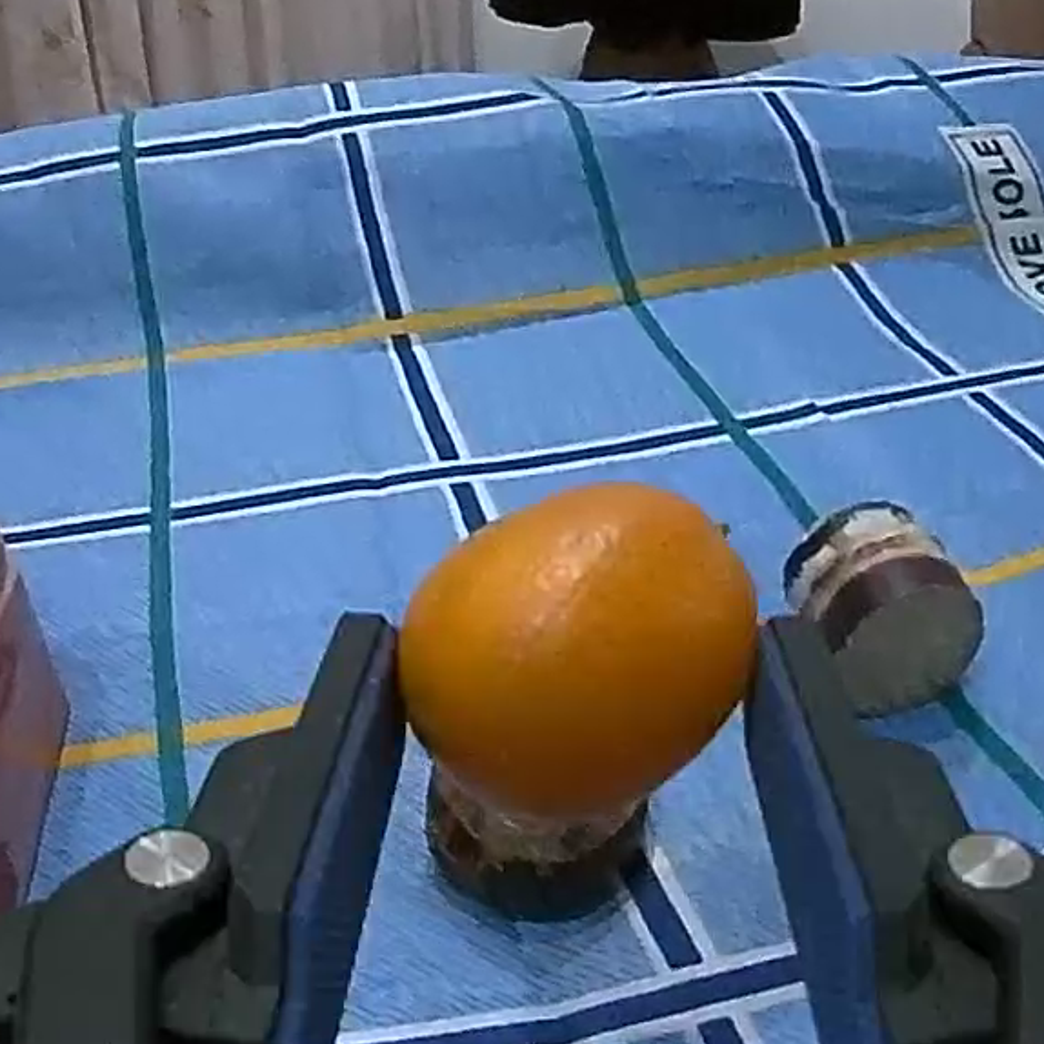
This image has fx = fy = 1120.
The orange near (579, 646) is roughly 3.8 cm across.
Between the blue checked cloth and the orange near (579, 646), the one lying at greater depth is the blue checked cloth.
